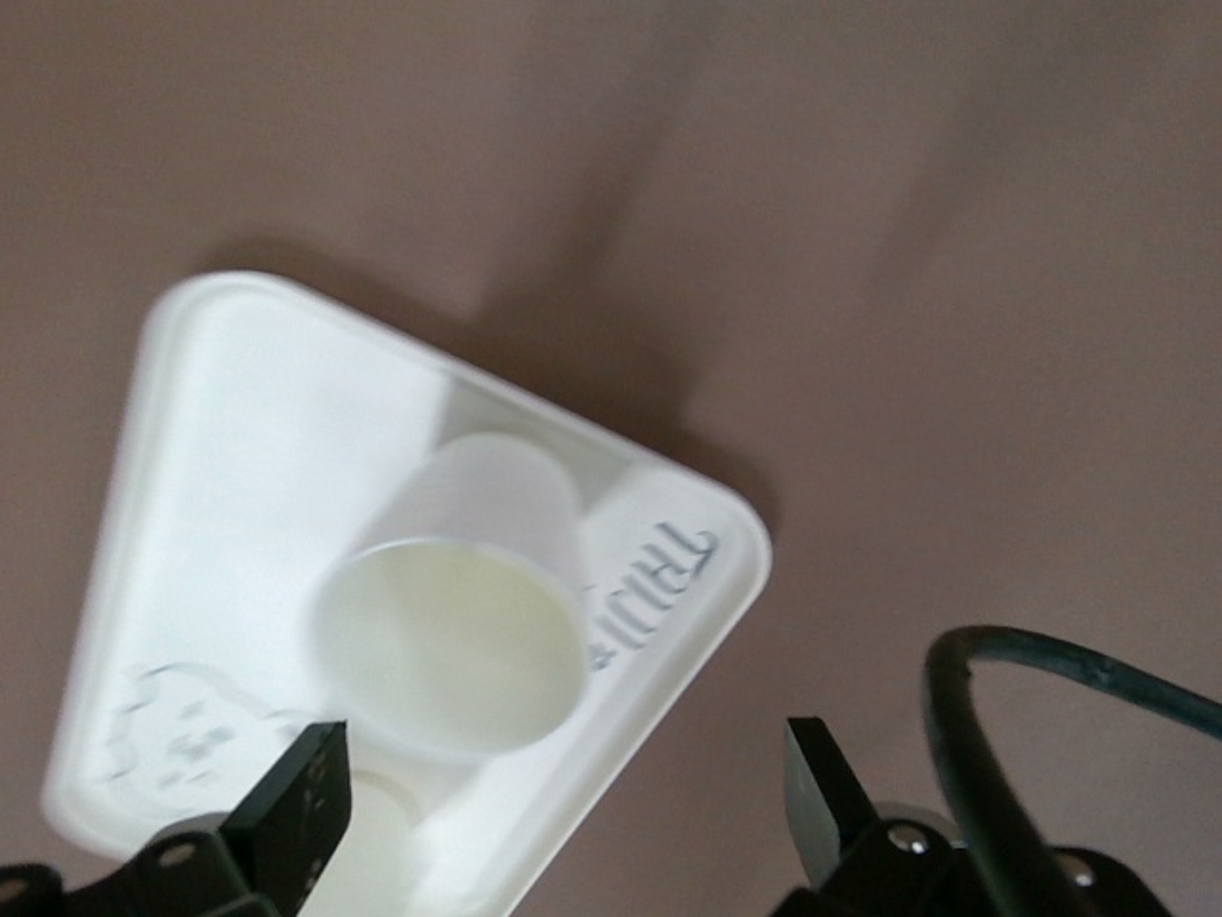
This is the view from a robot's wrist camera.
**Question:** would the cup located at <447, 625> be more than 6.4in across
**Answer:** No.

